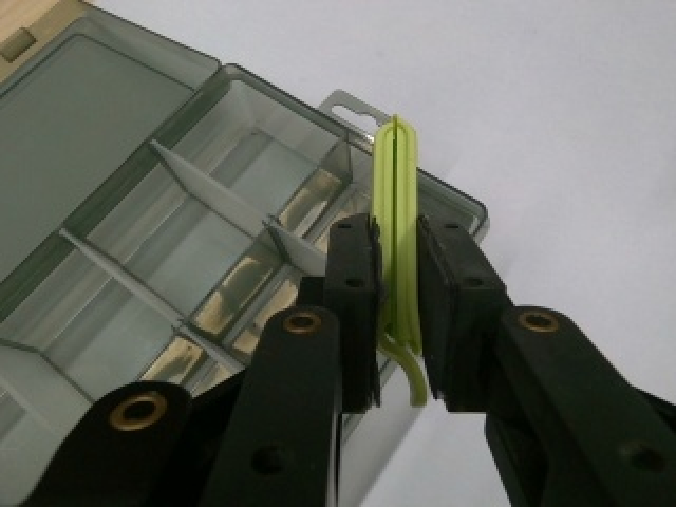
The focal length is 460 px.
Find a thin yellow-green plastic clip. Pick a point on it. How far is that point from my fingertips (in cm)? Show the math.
Where the fingertips would meet: pixel (402, 284), depth ≈ 11.4 cm
Thin yellow-green plastic clip: pixel (398, 224), depth ≈ 9.4 cm
Ahead = object depth - fingertip depth = 9.4 - 11.4 = -2.0 cm
Right of the fingertips ≈ -0.2 cm
Down from the fingertips ≈ -1.3 cm
Distance = √(ahead² + right² + down²) = √((-2.0)² + (-0.2)² + (-1.3)²) = 2.4 cm
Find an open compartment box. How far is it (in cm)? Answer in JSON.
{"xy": [157, 241], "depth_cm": 21.1}
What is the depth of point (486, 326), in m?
0.077
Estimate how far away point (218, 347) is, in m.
0.186
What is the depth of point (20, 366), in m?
0.169
